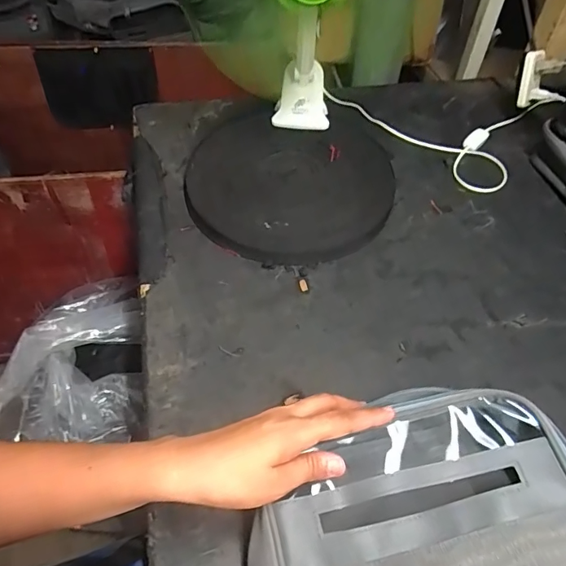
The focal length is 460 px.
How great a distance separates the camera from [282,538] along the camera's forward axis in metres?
0.31

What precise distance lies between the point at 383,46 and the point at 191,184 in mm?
739

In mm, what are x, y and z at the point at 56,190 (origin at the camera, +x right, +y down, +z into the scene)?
(-445, -182, 896)

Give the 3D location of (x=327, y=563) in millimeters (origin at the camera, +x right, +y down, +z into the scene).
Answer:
(30, 185, 299)

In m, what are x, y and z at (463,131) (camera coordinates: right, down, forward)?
(0.284, -0.238, 0.723)

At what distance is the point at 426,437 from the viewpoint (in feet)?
1.13

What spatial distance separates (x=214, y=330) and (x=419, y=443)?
235 millimetres

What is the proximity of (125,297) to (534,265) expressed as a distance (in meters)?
0.72

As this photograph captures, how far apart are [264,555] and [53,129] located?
4.967 feet

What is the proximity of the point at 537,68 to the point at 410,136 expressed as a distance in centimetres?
21.1

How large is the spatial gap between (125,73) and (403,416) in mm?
1319

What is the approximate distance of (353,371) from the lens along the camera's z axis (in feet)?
1.51

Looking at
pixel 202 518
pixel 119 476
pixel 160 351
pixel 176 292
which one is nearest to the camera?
pixel 119 476

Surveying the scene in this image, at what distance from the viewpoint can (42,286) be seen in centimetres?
107.2

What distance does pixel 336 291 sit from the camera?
52.8 centimetres

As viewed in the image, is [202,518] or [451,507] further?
[202,518]

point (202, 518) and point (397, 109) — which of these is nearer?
point (202, 518)

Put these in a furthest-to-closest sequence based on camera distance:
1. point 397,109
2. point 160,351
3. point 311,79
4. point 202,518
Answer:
point 397,109
point 311,79
point 160,351
point 202,518

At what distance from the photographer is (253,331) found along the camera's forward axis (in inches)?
19.17

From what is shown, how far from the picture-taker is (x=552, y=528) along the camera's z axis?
0.29 metres

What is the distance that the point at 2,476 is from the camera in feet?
0.97

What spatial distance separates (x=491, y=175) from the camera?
0.67 m

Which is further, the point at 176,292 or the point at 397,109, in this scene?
the point at 397,109
